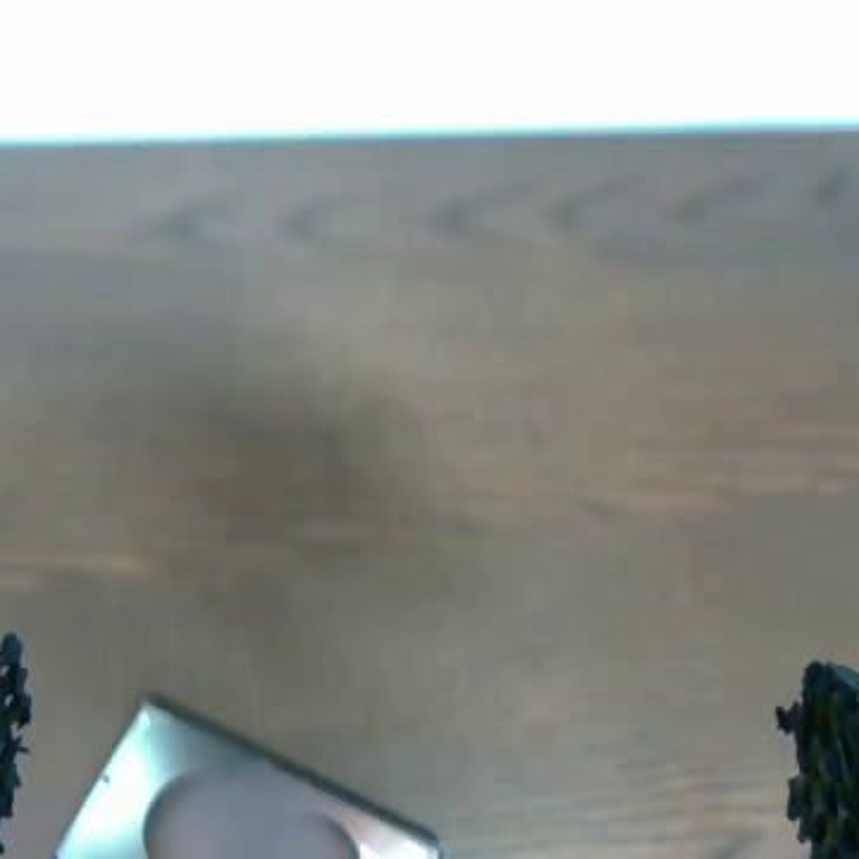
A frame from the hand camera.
Q: Which ways, and how much each, should the gripper shift so its fingertips land on the phone at x=251, y=810?
A: 8.1 centimetres left, 24.8 centimetres down and 17.7 centimetres forward.
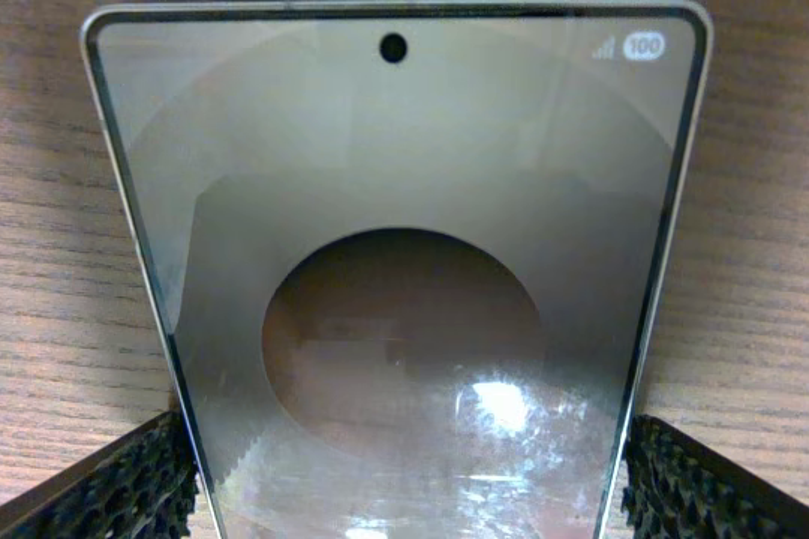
Q: Which ways, and how much each, should the gripper shift so its fingertips land on the phone at x=397, y=270?
A: 0.3 centimetres left, 3.8 centimetres up and 0.2 centimetres back.
